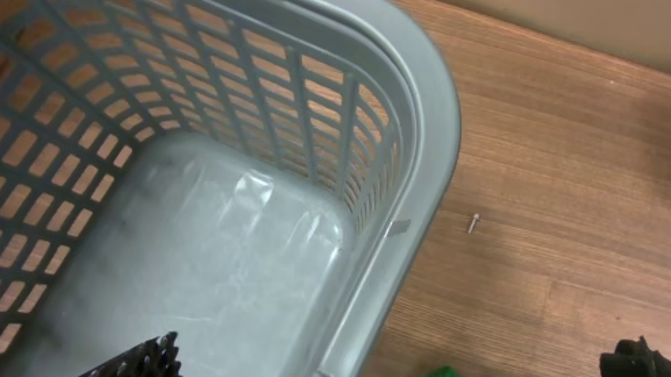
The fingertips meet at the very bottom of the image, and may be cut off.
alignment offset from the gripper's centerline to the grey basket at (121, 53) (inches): left 7.8; up 1.3
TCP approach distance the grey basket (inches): 10.5
